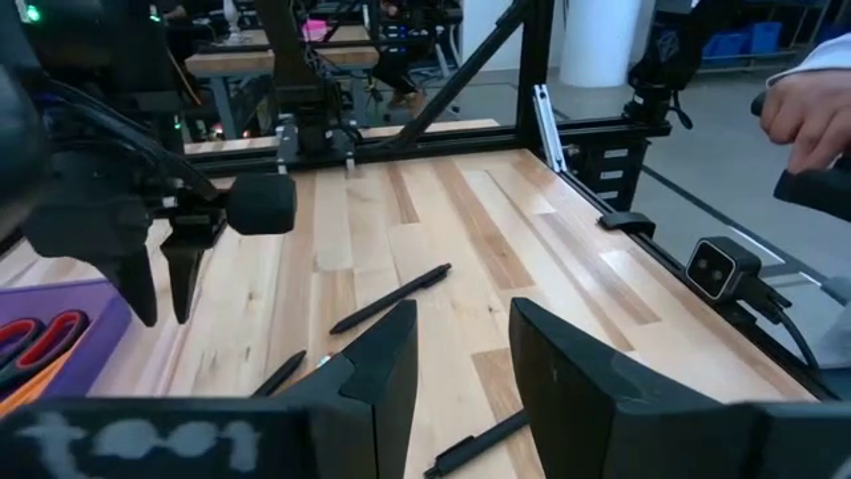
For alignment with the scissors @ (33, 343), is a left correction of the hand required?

Yes

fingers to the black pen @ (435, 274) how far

Approx. 331 mm

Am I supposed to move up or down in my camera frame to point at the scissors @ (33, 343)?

Down

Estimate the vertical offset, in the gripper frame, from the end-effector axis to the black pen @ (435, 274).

124 mm down

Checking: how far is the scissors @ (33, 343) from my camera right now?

Approx. 355 mm

